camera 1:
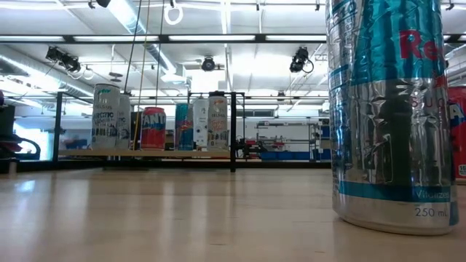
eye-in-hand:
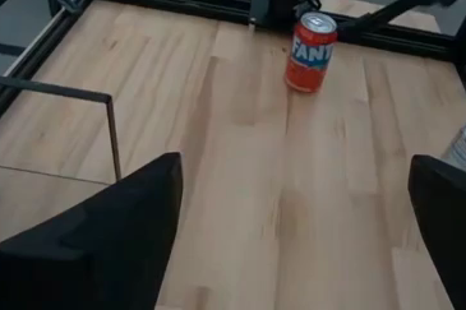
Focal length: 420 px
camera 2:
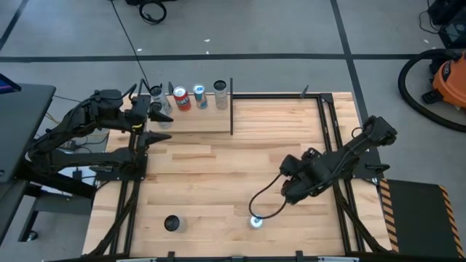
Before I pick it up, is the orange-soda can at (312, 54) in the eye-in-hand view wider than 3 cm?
Yep.
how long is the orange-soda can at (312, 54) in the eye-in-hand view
12.7 cm.
